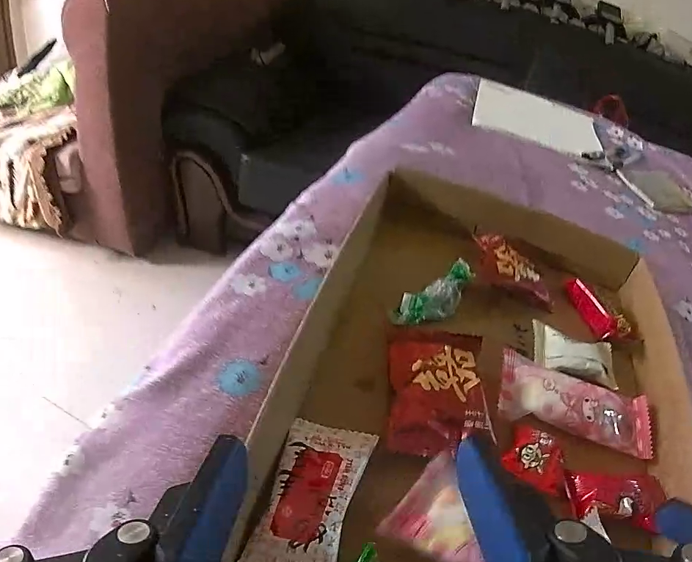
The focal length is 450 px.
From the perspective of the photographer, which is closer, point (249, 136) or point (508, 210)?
point (508, 210)

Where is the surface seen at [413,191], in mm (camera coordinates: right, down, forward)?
(48, -65, 320)

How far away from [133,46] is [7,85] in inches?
57.79

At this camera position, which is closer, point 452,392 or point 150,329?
point 452,392

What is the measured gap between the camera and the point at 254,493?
0.521 feet

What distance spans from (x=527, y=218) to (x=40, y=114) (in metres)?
1.878

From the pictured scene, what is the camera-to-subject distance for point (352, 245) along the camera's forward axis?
0.261 meters

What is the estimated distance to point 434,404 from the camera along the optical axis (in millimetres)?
194

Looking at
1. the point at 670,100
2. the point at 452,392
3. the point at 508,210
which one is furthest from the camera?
the point at 670,100

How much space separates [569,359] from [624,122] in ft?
3.750

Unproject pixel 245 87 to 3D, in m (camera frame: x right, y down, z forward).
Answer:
(-0.300, -0.587, 1.256)

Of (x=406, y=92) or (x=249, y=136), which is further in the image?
(x=406, y=92)

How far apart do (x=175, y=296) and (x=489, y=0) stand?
1.454m

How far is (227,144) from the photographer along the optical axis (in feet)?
4.000

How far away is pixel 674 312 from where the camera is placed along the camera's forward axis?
11.90 inches

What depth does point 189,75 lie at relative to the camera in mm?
1242

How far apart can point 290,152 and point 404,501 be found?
1.177 meters

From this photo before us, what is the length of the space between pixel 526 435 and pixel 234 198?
1245mm

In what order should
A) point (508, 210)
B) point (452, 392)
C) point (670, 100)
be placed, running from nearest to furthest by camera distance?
point (452, 392) → point (508, 210) → point (670, 100)

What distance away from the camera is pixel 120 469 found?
17.0cm

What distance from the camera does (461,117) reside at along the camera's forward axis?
534mm

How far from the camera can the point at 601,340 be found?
262 millimetres

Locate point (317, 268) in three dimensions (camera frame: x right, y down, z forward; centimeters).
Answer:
(-1.8, -0.8, 27.8)
